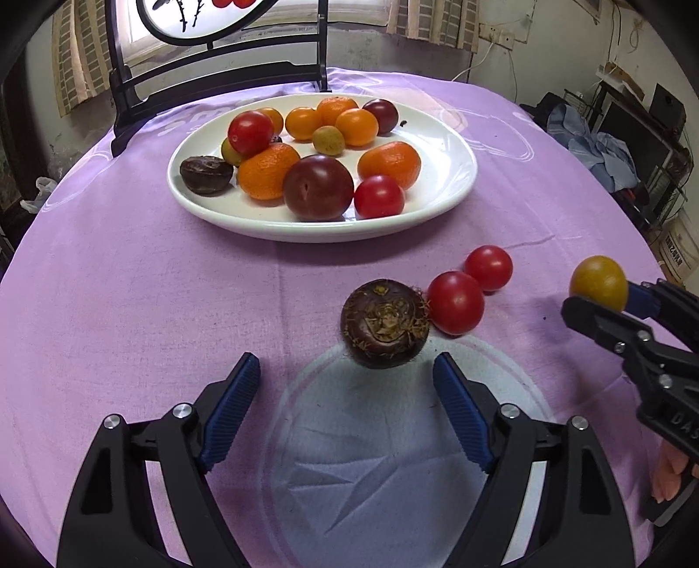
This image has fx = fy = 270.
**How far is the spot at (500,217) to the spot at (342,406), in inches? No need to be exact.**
7 inches.

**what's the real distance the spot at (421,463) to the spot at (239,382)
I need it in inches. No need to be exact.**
3 inches.

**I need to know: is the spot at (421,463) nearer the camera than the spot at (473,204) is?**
Yes.

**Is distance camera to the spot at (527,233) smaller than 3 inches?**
No.

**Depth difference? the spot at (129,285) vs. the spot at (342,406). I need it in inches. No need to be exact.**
1 inch.

